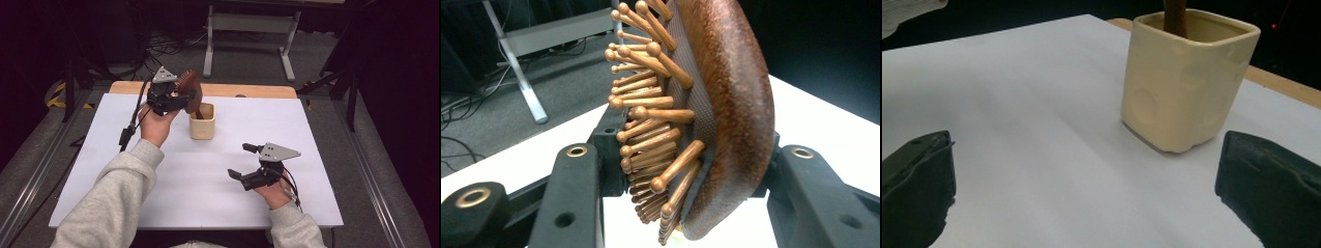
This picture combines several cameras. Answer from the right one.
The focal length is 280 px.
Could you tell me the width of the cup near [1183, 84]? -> 97mm
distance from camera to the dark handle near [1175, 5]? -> 233mm
